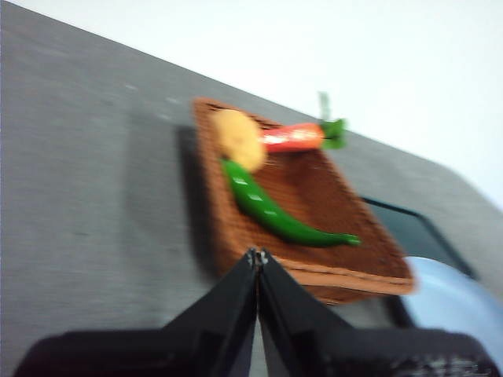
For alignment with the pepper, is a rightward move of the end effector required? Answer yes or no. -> yes
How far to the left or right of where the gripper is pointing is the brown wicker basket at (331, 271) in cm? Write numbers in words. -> right five centimetres
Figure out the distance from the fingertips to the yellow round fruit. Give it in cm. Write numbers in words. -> twenty-seven centimetres
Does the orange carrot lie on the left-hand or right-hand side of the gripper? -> right
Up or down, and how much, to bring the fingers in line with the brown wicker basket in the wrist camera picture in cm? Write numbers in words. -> down seven centimetres
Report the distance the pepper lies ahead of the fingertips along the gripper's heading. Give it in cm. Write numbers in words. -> twenty-one centimetres
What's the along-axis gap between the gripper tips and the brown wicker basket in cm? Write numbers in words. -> ten centimetres
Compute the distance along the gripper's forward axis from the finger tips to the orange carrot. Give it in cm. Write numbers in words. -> thirty-four centimetres
